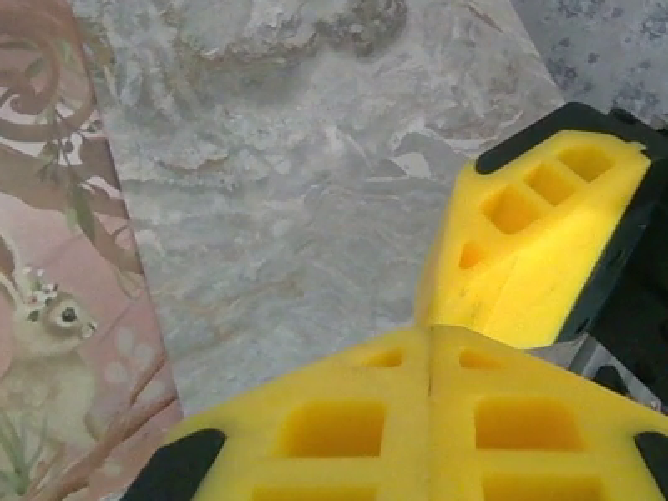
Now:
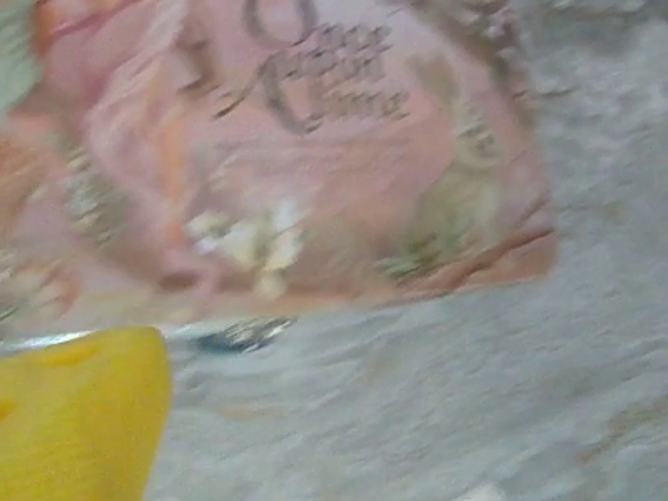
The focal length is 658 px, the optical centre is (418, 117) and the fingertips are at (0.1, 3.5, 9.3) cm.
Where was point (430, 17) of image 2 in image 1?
out of view
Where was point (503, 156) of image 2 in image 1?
[94, 326]
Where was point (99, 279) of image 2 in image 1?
out of view
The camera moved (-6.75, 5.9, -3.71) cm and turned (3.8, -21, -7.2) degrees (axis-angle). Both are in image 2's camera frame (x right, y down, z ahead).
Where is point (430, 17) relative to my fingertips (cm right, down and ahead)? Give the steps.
Match in image 1: out of view, so can't triangulate
Depth ≈ 27.8 cm
Right of the camera = (x - centre x) * depth / focal length = (430 - 418) * 27.8 / 658 = 0.5 cm
Down from the camera = (y - centre y) * depth / focal length = (17 - 117) * 27.8 / 658 = -4.2 cm
From the fingertips = (right, down, depth) - fingertips = (0.5, -4.2, 27.8) - (0.1, 3.5, 9.3) = (0.4, -7.7, 18.5) cm
Between the fingers? no
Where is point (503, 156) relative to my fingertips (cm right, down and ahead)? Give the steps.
Match in image 1: (94, 326)
Lens distortion: small
With the camera's turn undone = (94, 326) rotated by (-3.8, 21, 7.2) degrees = (331, 326)
Shift in x = 331 - 503 = -172 px
Pixels from centre = 331 - 418 = -87 px
Depth = (focal length * move right - pixels from centre * move ahead) / shift = (658 * (-6.75) - (-87) * (-3.71)) / (-172) = (-4441.5 - 322.77) / (-172) = -4764.27 / (-172) = 27.7 cm
Right of the camera = (x - centre x) * depth / focal length = (503 - 418) * 27.7 / 658 = 3.6 cm
Down from the camera = (y - centre y) * depth / focal length = (156 - 117) * 27.7 / 658 = 1.6 cm
From the fingertips = (right, down, depth) - fingertips = (3.6, 1.6, 27.7) - (0.1, 3.5, 9.3) = (3.5, -1.9, 18.4) cm
Between the fingers? no
